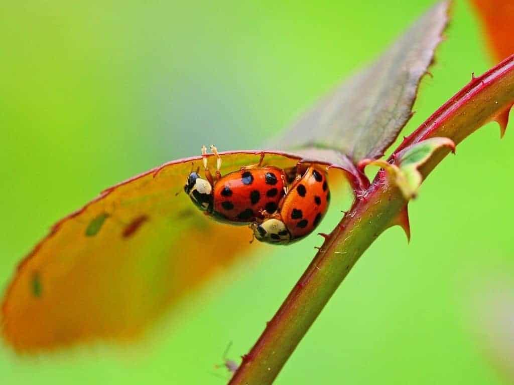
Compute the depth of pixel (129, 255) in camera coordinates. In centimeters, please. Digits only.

7.0

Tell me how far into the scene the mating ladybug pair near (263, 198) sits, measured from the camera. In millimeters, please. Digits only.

69

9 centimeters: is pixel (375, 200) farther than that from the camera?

No

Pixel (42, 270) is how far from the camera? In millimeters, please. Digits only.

64

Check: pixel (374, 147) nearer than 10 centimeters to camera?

Yes

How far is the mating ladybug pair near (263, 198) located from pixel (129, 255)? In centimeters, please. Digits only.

1.1

